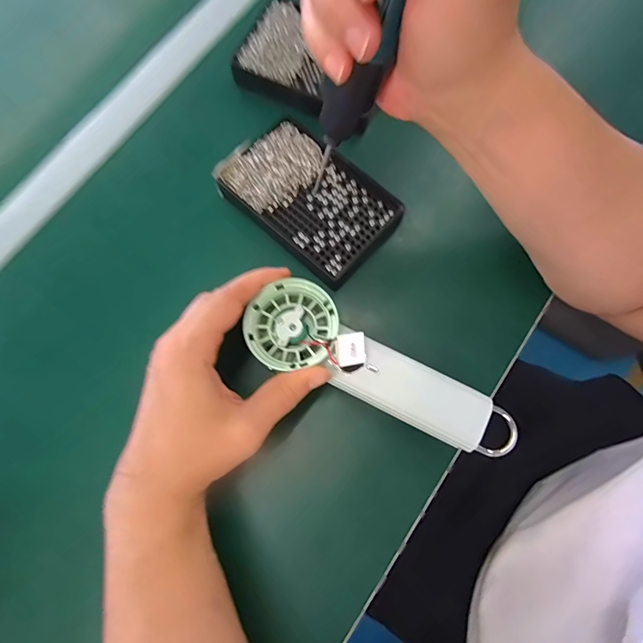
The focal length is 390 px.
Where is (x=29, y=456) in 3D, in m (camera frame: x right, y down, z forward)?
(-0.272, 0.126, 0.360)

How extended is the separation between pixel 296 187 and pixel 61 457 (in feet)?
1.14

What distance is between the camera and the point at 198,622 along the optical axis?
8.54 inches

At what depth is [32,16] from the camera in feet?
3.19

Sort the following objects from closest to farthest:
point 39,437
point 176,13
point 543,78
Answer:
point 543,78, point 39,437, point 176,13

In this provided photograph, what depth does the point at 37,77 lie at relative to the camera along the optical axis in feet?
3.32

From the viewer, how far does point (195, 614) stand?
217 millimetres

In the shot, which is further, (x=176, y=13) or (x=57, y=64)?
(x=176, y=13)

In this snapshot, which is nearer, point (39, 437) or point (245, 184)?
point (245, 184)

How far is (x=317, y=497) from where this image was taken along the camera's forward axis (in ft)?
0.97

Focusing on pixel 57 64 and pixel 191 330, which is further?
pixel 57 64

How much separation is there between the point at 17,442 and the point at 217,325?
270 millimetres

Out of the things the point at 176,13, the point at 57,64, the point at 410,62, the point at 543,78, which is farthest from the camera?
the point at 176,13

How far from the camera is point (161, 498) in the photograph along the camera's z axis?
0.693ft

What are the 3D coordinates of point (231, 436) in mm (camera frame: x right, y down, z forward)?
(-51, 65, 217)

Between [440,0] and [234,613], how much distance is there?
32.9cm

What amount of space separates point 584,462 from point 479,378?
13.0 centimetres

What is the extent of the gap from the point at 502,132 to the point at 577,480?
312 mm

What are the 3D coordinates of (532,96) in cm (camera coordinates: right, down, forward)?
(10.4, -11.1, 19.0)

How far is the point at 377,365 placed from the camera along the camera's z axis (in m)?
0.27

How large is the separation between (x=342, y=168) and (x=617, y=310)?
23.9 centimetres

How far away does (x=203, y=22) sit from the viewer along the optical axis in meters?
0.39

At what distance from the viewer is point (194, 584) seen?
8.65 inches
